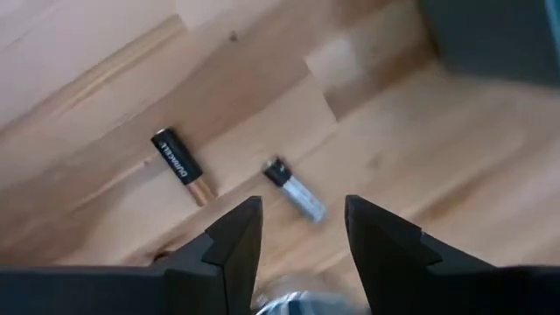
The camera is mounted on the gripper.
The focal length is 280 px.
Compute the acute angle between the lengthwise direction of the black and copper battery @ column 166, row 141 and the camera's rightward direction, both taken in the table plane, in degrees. 64 degrees.
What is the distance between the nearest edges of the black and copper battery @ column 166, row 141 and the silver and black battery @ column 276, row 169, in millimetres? 36 millimeters.
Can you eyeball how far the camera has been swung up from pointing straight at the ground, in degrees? 17 degrees.
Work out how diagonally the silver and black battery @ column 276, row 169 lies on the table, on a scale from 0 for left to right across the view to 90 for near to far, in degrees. 48 degrees.
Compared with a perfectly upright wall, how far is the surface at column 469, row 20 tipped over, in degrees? 12 degrees.
